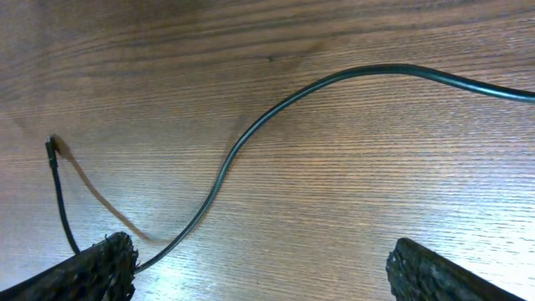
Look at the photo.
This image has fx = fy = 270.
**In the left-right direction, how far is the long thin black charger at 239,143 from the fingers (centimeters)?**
1.9 centimeters left

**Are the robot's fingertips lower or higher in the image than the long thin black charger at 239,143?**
lower

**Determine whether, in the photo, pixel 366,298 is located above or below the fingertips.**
below

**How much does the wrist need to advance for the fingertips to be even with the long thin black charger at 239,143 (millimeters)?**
108 millimeters

